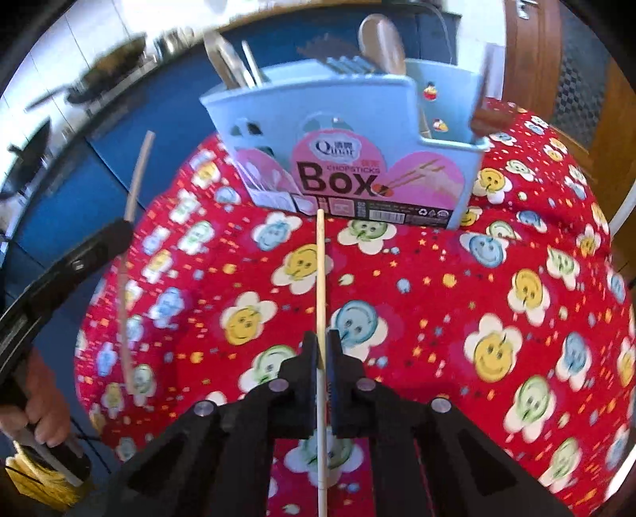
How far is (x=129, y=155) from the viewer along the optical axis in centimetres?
41.9

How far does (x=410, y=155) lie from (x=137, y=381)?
0.877 feet

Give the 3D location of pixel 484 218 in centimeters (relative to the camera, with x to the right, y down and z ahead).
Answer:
(14.7, -5.1, 17.6)

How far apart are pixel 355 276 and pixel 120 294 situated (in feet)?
0.493

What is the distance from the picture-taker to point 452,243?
0.495 feet

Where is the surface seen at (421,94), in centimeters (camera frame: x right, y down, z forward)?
(7.4, -13.1, 12.7)

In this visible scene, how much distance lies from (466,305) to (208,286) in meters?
0.187

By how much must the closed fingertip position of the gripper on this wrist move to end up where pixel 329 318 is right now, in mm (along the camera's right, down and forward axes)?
(6, -11, 17)

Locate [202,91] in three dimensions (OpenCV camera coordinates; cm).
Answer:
(-29.3, -46.7, 43.0)

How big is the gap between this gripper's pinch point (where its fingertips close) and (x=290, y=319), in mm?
32

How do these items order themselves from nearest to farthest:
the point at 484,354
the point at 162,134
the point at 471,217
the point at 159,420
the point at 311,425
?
the point at 311,425, the point at 484,354, the point at 159,420, the point at 471,217, the point at 162,134

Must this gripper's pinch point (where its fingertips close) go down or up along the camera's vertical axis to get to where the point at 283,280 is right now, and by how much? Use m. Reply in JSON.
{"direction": "up", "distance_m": 0.034}

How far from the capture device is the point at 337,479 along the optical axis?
0.098m

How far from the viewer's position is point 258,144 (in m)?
0.145

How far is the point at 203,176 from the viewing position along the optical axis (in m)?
0.273

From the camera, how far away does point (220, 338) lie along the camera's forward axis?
15.8 centimetres

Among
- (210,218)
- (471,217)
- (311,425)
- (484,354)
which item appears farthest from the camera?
(210,218)

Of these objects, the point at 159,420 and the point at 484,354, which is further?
the point at 159,420

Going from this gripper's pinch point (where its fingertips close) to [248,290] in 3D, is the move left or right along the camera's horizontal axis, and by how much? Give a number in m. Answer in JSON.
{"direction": "left", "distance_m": 0.052}

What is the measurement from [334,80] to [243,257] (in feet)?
0.469

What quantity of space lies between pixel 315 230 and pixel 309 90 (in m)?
0.103

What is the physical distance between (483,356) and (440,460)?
3.50 inches

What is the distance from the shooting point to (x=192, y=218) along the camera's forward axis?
0.232m

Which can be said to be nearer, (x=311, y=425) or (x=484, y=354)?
(x=311, y=425)

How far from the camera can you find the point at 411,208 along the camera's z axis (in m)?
0.158

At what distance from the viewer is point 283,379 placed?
7.8 centimetres
